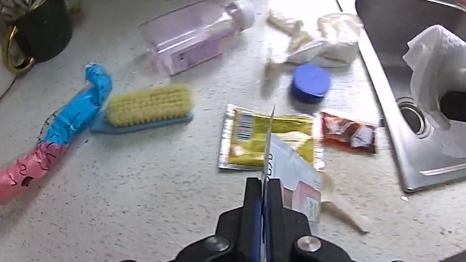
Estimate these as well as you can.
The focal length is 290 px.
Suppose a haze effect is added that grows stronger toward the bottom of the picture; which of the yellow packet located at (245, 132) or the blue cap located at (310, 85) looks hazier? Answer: the yellow packet
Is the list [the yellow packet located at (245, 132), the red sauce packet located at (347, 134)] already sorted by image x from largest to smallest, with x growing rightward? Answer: no
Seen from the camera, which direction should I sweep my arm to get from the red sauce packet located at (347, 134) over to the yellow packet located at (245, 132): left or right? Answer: left
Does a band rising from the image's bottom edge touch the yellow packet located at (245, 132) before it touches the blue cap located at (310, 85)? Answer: yes
